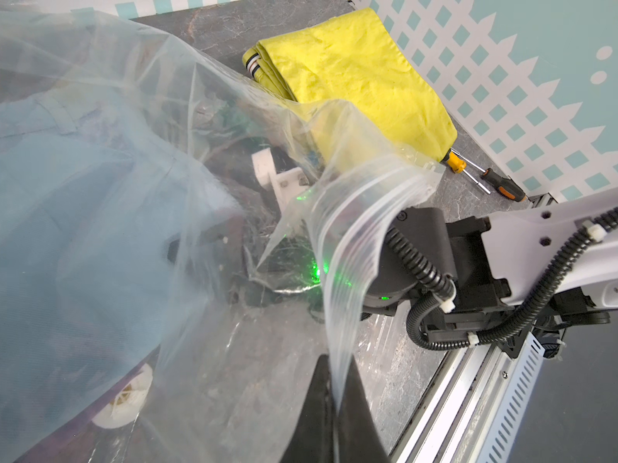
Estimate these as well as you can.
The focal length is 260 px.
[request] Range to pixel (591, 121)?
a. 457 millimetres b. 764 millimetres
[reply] a
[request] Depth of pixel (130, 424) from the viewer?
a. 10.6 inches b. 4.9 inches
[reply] a
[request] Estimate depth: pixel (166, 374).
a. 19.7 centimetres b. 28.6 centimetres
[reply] b
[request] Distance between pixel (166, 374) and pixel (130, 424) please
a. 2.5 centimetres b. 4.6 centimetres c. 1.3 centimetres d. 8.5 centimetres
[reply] b
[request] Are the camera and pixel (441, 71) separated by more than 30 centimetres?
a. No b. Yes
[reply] b
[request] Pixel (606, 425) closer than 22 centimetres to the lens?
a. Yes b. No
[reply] b
